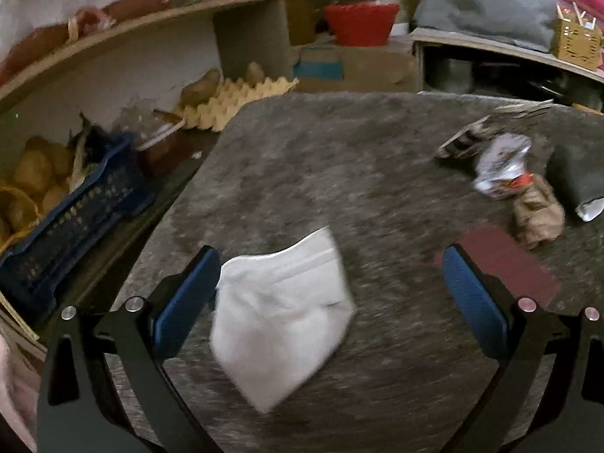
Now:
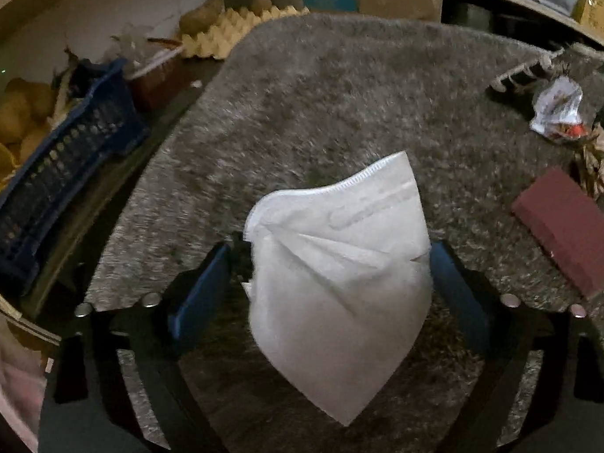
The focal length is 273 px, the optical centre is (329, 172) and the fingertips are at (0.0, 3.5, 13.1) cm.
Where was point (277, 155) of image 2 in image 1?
[248, 228]
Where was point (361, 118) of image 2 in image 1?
[315, 196]
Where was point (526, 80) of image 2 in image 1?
[464, 146]
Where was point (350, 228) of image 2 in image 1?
[283, 282]
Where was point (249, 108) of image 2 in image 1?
[230, 188]
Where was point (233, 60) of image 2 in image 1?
[222, 141]
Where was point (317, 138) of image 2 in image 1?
[278, 214]
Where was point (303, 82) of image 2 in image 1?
[272, 166]
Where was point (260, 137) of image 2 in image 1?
[236, 213]
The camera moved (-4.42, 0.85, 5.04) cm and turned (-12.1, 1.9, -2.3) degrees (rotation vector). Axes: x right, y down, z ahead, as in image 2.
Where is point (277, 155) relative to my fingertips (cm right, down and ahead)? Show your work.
Match in image 1: (248, 228)
Lens distortion: too large to triangulate
Depth by eye ≈ 17.2 cm
Right of the camera = (x − centre x) × depth ÷ focal length = (277 − 329) × 17.2 ÷ 273 = -3.3 cm
Down from the camera = (y − centre y) × depth ÷ focal length = (155 − 172) × 17.2 ÷ 273 = -1.1 cm
From the fingertips = (right, down, depth) − fingertips = (-3.3, -1.1, 17.2) − (0.0, 3.5, 13.1) = (-3.3, -4.6, 4.1) cm
Between the fingers? no
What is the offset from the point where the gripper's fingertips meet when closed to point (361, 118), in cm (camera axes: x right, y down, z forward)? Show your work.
Match in image 1: (315, 196)
Lens distortion: small
Corrected for the turn = (315, 196) rotated by (12.1, -1.9, 2.3) degrees = (306, 137)
Shift in x = 306 − 361 = -55 px
Pixels from centre = 306 − 329 = -23 px
Depth = (focal length × move right − pixels from centre × move ahead) ÷ shift = (273 × (-4.42) − (-23) × 5.04) ÷ (-55) = (-1206.66 − (-115.92)) ÷ (-55) = -1090.74 ÷ (-55) = 19.8 cm
Right of the camera = (x − centre x) × depth ÷ focal length = (361 − 329) × 19.8 ÷ 273 = 2.3 cm
Down from the camera = (y − centre y) × depth ÷ focal length = (118 − 172) × 19.8 ÷ 273 = -3.9 cm
From the fingertips = (right, down, depth) − fingertips = (2.3, -3.9, 19.8) − (0.0, 3.5, 13.1) = (2.3, -7.4, 6.7) cm
Between the fingers? no
